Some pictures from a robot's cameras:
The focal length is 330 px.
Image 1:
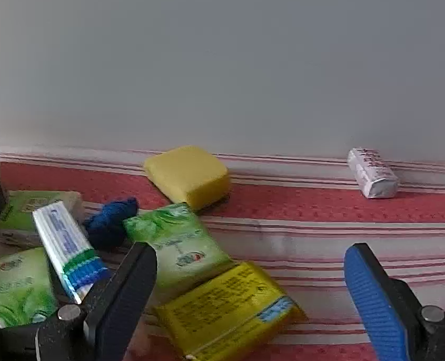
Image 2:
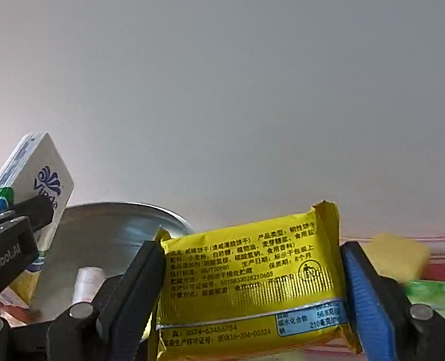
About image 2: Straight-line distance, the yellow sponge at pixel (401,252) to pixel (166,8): 15 inches.
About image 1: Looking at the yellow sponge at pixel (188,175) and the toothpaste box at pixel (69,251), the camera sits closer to the toothpaste box.
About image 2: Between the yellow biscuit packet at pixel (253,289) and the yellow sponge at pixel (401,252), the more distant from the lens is the yellow sponge.
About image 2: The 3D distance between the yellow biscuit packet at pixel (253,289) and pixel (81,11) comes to 17 inches.
